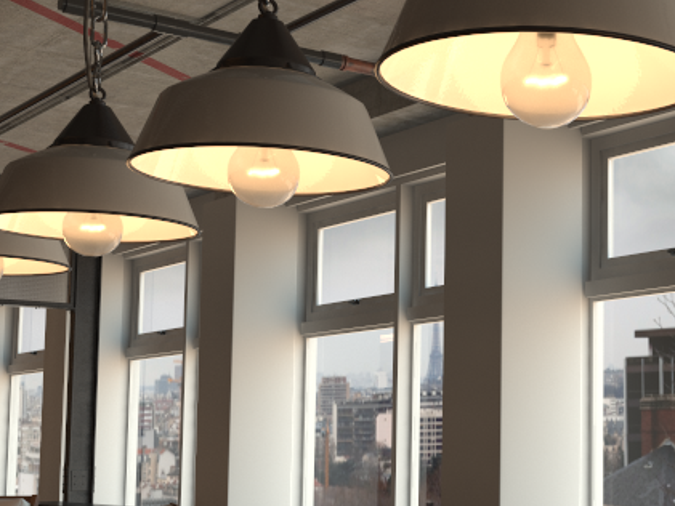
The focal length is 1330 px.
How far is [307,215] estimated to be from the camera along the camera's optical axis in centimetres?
875

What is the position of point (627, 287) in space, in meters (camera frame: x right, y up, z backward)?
(1.28, -0.15, -5.94)

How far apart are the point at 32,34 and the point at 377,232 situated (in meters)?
2.13

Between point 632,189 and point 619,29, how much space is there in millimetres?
4899

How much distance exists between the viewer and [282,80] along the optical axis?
6.27 ft

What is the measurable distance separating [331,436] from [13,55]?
2.71m

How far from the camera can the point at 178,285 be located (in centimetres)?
1047

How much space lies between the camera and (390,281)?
788cm

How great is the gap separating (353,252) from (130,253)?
10.4 feet

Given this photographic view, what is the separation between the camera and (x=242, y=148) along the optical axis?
2007 millimetres

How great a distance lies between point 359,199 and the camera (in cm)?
816

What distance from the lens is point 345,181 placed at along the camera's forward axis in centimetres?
216

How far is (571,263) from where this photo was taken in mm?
6136

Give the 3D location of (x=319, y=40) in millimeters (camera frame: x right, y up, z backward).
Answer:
(-60, 1015, -6733)

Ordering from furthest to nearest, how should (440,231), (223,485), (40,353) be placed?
(40,353) → (223,485) → (440,231)

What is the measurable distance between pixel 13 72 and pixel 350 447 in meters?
2.68

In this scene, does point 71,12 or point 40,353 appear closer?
point 71,12

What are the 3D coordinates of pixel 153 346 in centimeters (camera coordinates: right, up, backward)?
(-128, -70, -1063)

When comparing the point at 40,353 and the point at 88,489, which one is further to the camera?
the point at 40,353

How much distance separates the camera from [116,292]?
11.1 meters

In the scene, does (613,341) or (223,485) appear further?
(223,485)

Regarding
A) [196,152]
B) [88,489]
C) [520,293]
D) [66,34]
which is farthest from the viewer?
[88,489]

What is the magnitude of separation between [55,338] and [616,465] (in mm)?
6045
